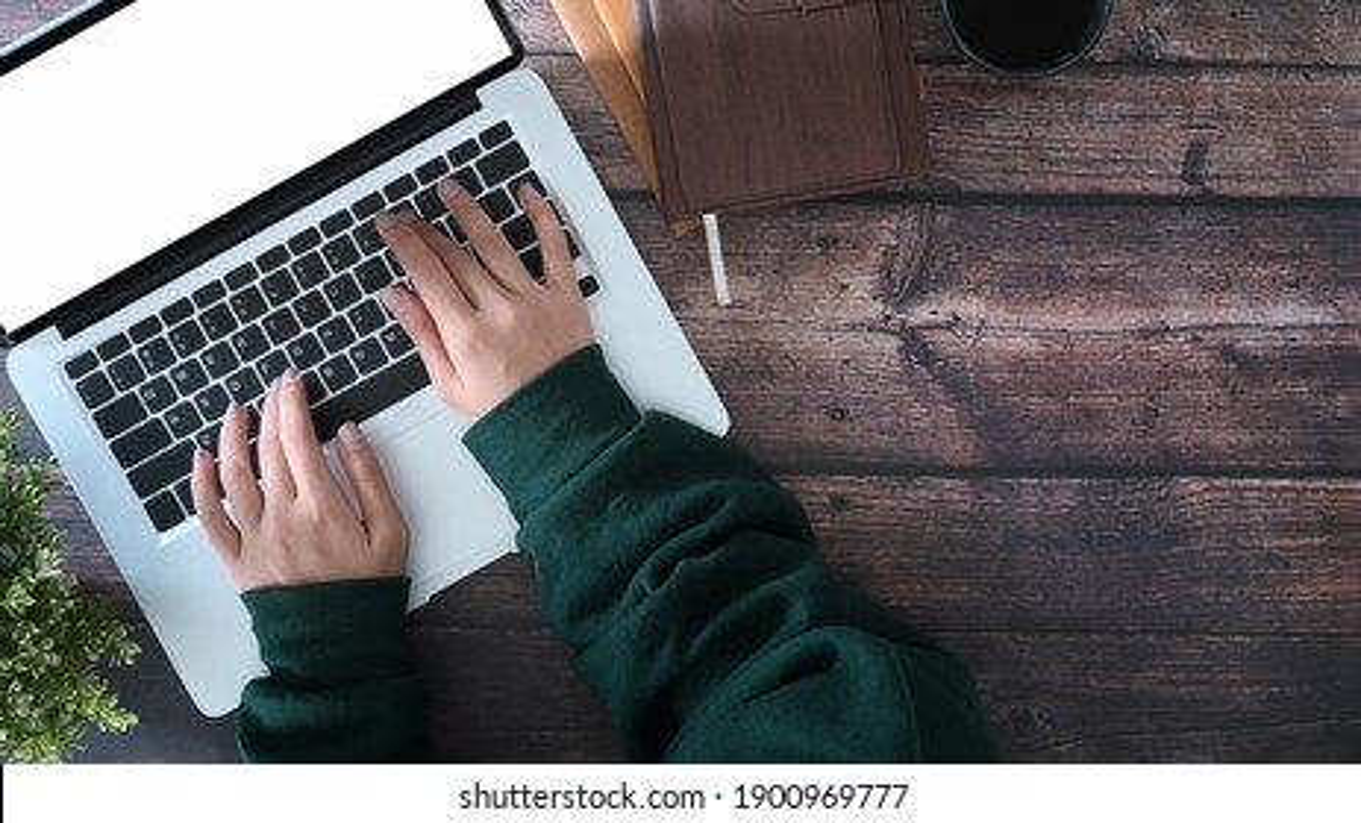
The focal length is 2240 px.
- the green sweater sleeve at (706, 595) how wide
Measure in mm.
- 151 mm
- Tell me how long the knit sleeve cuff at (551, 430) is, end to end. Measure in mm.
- 84 mm
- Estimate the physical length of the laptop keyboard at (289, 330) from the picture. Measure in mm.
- 266 mm
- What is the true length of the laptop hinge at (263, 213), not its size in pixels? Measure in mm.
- 256 mm
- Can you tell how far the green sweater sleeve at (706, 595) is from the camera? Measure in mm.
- 1189 mm
